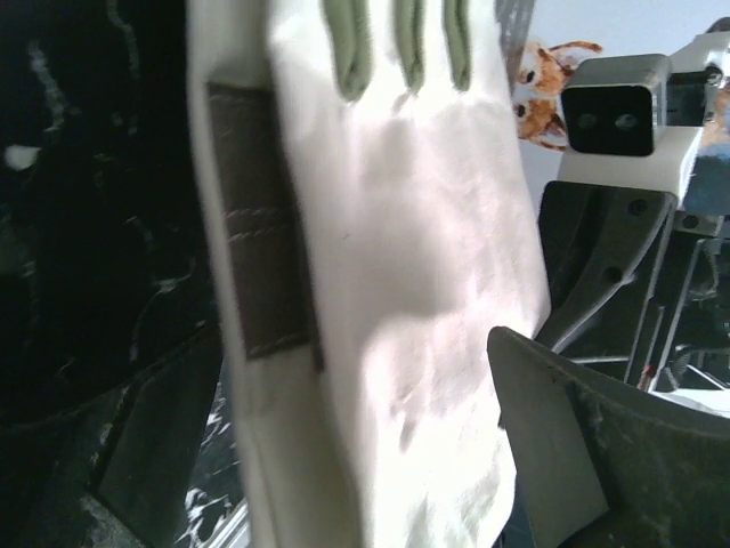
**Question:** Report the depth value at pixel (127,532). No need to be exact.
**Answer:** Approximately 9 cm

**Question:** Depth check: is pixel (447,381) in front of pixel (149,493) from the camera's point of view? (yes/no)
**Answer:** No

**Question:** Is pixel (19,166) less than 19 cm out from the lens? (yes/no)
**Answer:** Yes

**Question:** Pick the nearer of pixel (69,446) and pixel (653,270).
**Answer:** Pixel (69,446)

